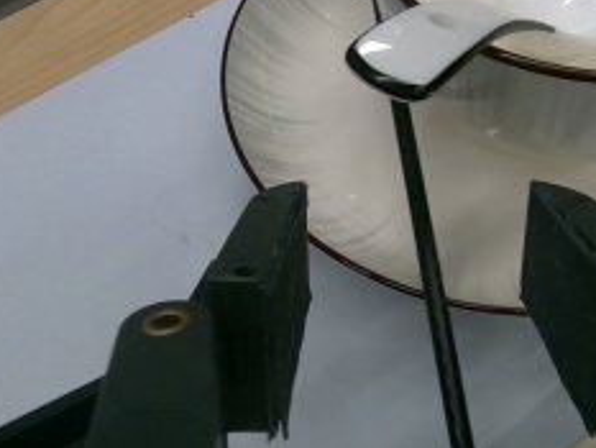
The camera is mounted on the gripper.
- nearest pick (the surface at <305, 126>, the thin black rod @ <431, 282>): The thin black rod @ <431, 282>
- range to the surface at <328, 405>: 6.0 in
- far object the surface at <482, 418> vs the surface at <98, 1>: The surface at <98, 1>
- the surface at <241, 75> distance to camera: 7.0 in
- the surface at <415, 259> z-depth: 5.9 in
